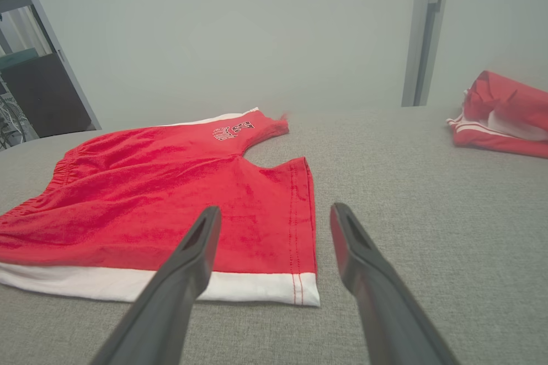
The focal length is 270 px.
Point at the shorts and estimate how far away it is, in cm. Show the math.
Location: (167, 199)
Edges: (26, 200), (314, 207)
Apparent span = √((314 - 26)² + (207 - 200)²) = 288 px
Physical span ≈ 28.0 cm
Depth = focal length × physical span / apparent span = 270 × 28.0 / 288 = 26.2 cm
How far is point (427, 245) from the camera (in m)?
0.201
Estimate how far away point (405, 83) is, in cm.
67.8
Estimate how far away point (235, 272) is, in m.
0.193
